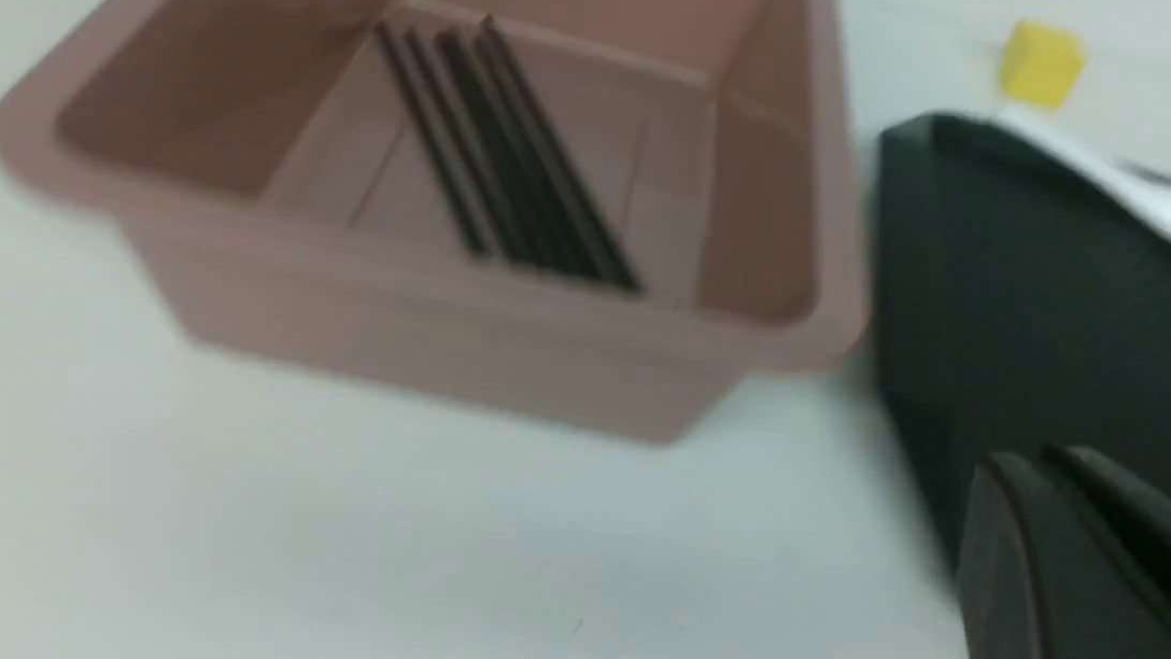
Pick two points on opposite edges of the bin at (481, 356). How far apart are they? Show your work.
Actual size ~ 23.5 cm
Edges: (2, 163), (854, 163)
Size in pixels = 854 - 2 = 852 px
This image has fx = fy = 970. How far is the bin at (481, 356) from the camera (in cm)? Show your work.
Depth = focal length * actual size / size in pixels = 970 * 23.5 / 852 = 26.8 cm
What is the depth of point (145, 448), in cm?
27.7
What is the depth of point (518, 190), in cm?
39.6
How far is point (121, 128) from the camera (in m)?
0.267
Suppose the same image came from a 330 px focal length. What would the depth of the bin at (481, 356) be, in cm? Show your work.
Depth = focal length * actual size / size in pixels = 330 * 23.5 / 852 = 9.1 cm
